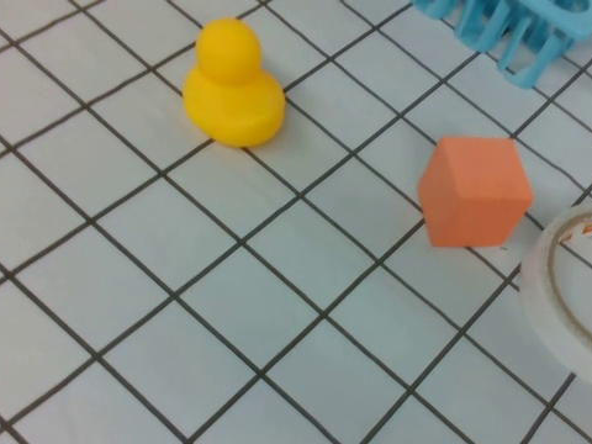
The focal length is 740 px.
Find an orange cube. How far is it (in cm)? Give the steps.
Location: (472, 190)
Edges: (418, 191), (532, 191)
Span in the image = 532 − 418 = 114 px
Actual span ≈ 5.4 cm
Distance from the camera = focal length × actual span / span in the image = 740 × 5.4 / 114 = 35.1 cm
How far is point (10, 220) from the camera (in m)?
0.31
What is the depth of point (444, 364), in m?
0.32
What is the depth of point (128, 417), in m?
0.28
